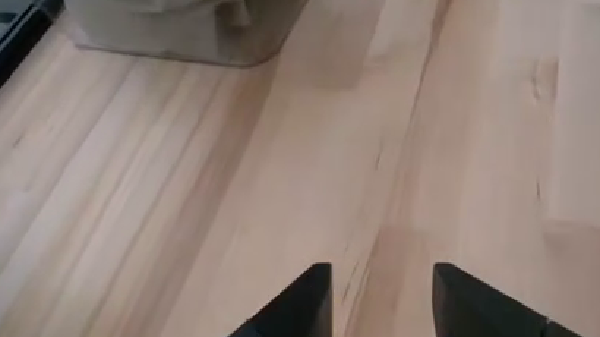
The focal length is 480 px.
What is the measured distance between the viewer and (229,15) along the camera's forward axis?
1.287ft

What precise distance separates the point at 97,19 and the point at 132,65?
0.150 ft

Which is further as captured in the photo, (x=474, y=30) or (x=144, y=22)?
(x=144, y=22)

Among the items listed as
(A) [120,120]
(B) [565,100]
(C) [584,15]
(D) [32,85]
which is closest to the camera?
(B) [565,100]

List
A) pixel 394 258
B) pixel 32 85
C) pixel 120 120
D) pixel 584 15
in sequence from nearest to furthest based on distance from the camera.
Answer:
pixel 394 258, pixel 584 15, pixel 120 120, pixel 32 85

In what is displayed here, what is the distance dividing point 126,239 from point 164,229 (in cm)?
2.8

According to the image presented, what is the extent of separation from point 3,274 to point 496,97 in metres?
0.365

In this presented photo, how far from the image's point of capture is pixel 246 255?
299mm

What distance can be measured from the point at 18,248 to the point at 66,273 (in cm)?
5.2

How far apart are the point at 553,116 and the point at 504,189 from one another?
0.221ft

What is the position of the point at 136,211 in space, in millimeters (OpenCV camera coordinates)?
(-114, 31, 344)

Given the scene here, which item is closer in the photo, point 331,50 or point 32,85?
point 331,50

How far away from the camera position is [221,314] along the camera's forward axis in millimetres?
280

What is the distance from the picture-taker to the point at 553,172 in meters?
0.278

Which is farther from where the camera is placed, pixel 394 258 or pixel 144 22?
pixel 144 22

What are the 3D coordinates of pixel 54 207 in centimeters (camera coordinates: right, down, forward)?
(-18.1, 3.0, 36.7)

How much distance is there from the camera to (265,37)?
15.78 inches

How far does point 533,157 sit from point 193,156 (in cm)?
23.7

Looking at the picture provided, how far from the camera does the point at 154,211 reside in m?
0.340

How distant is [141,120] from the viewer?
15.74 inches

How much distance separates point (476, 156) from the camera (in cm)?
29.9

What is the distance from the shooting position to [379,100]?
0.348m

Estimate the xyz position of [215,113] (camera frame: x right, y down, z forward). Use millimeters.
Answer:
(-65, -42, 383)
